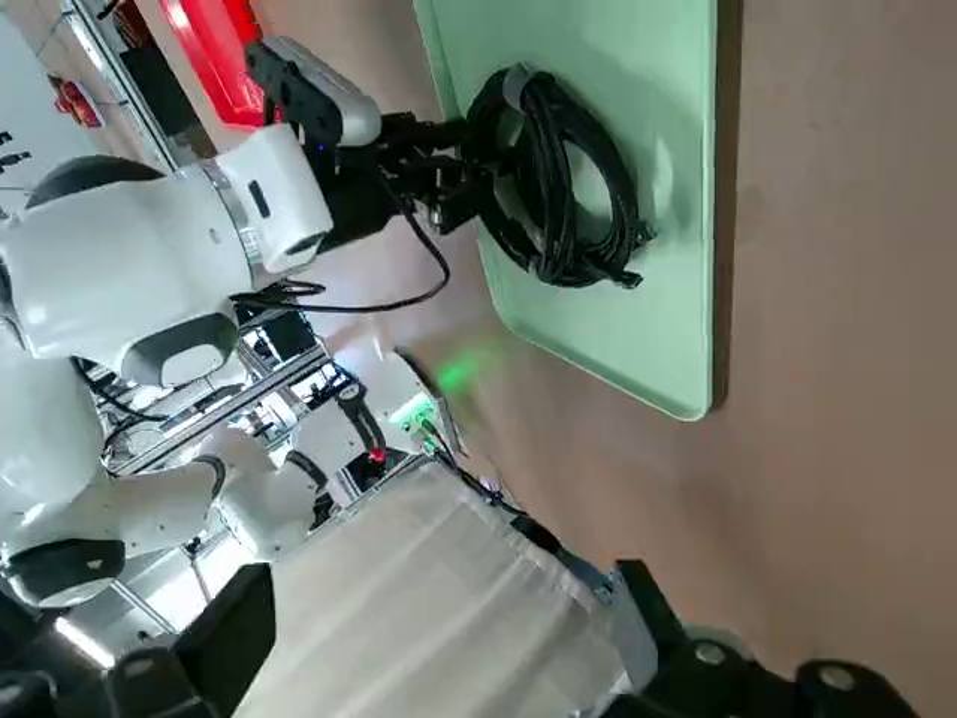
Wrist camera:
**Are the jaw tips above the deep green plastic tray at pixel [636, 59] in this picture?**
No.

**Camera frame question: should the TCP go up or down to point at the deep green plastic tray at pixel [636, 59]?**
Judging by the wrist camera, the tool tip reaches alignment with the deep green plastic tray by moving up.

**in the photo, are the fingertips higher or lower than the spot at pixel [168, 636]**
In the photo, the fingertips appear higher than the spot at pixel [168, 636].

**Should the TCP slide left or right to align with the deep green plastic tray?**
In this image, the deep green plastic tray sits on the gripper's right.

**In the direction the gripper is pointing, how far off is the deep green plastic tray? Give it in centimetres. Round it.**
The axial distance from the jaws to the deep green plastic tray is 21 cm.

